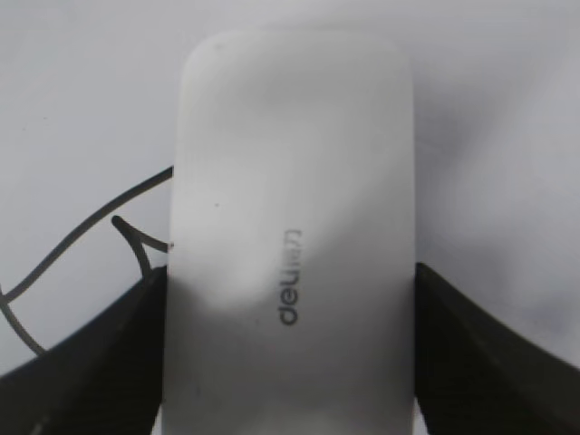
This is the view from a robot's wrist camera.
**I need to know which of point x=211, y=172 and point x=133, y=255 is farther from the camera.
A) point x=133, y=255 B) point x=211, y=172**
A

**Range to the eraser at x=290, y=227?
A) 183 mm B) 567 mm C) 104 mm D) 323 mm**
C

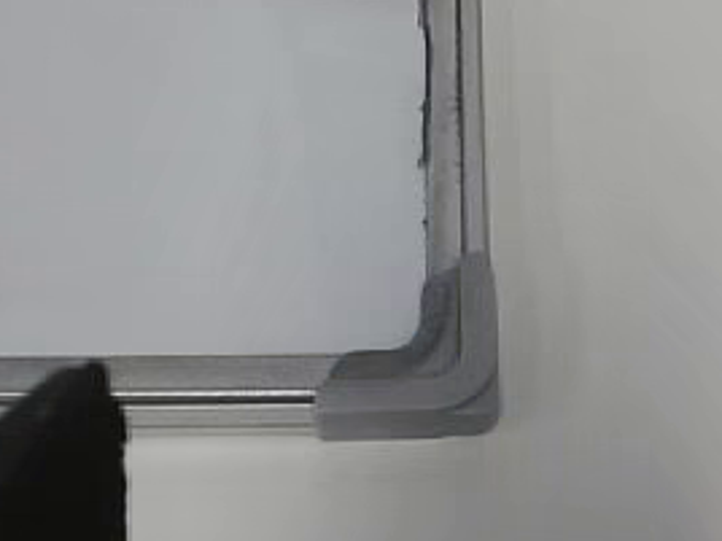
**Range to point x=491, y=362?
A) 186 mm B) 625 mm C) 1144 mm D) 341 mm**
D

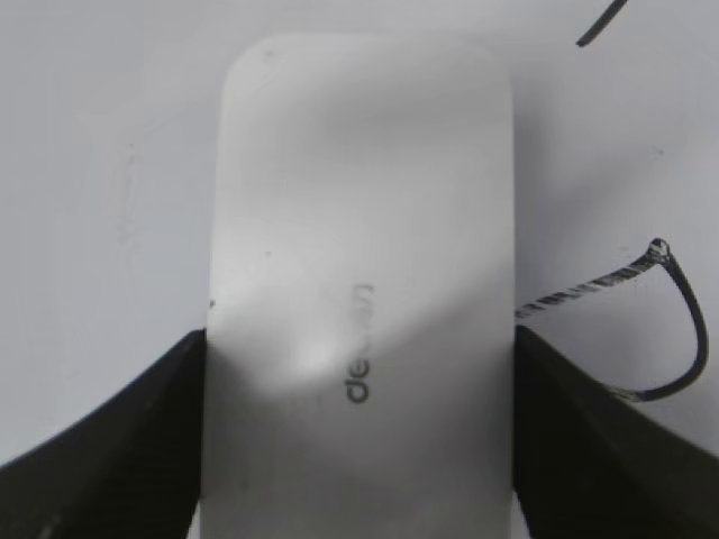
**Range to the eraser at x=360, y=282?
A) 150 mm B) 104 mm**
B

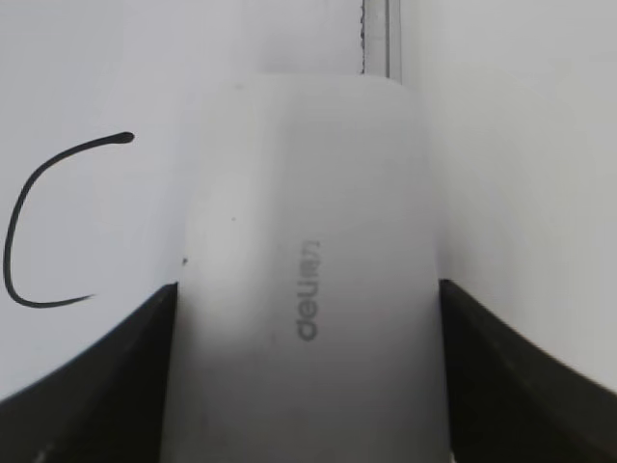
**Range to the eraser at x=307, y=280?
A) 73 mm B) 105 mm**
B

